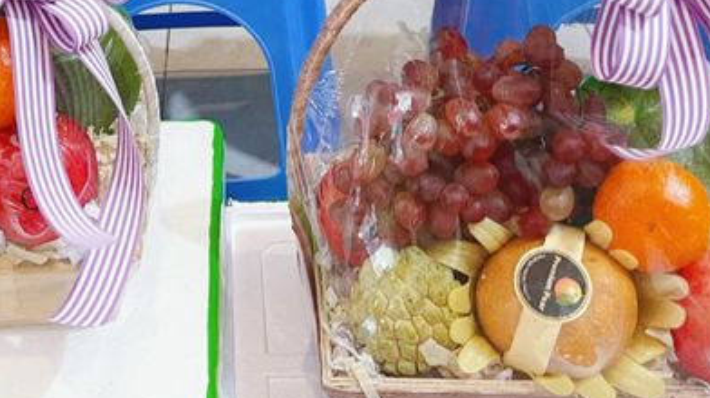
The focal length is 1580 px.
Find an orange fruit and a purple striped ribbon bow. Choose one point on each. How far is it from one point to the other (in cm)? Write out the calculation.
Orange fruit: at (576, 333), depth ≈ 106.4 cm
Purple striped ribbon bow: at (40, 20), depth ≈ 116.5 cm
Offset in the image plane ≈ 42.5 cm
Depth offset = 116.5 - 106.4 = 10.1 cm
Distance = √(offset in the image plane² + depth offset²) = √(42.5² + 10.1²) = 43.7 cm
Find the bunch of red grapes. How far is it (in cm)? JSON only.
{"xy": [468, 145], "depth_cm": 112.1}
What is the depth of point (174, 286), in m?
1.25
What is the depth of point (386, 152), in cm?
116.3
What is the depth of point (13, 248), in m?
1.18
